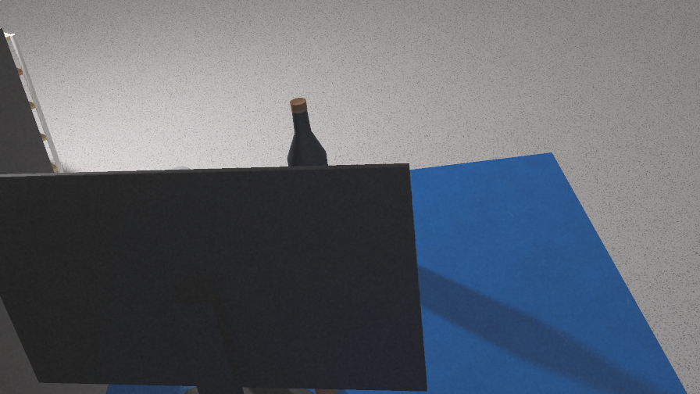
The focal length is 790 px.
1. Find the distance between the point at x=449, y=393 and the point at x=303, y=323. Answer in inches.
approx. 11.9 inches
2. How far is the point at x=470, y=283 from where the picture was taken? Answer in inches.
approx. 55.9 inches
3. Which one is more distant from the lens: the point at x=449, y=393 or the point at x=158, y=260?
the point at x=449, y=393
